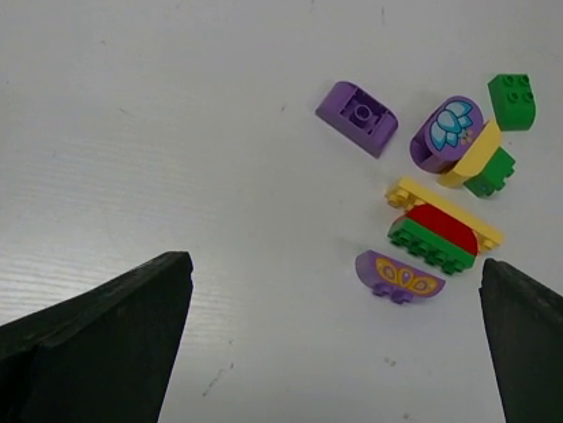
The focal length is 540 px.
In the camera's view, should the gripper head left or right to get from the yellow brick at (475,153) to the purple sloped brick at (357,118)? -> left
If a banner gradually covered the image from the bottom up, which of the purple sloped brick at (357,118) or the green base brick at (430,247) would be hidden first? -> the green base brick
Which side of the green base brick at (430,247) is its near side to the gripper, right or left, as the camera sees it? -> left
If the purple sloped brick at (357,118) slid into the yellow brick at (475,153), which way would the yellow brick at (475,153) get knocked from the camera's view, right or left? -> right
